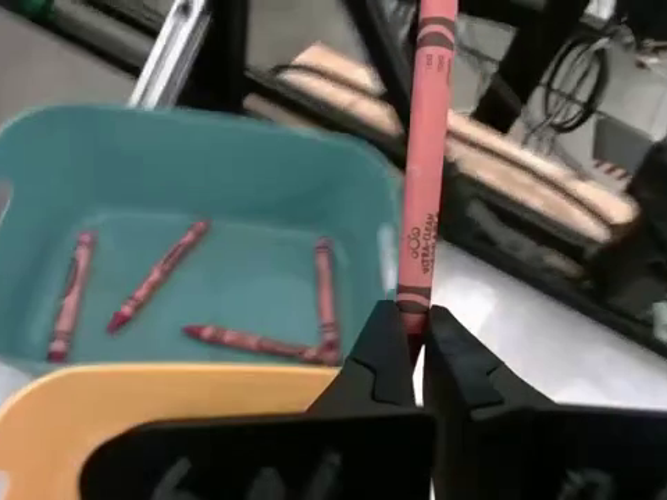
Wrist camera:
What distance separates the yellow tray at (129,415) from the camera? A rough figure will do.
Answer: 209 mm
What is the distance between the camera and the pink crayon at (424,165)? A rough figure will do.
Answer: 98 mm
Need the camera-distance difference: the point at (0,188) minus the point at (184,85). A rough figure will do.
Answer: -94 mm
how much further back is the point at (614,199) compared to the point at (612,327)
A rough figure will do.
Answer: 95 mm
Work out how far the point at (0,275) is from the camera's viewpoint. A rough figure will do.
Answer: 226 mm
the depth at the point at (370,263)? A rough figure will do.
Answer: 279 mm
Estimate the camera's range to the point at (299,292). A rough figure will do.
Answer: 295 mm
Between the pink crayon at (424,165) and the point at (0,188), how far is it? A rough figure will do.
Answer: 218 mm
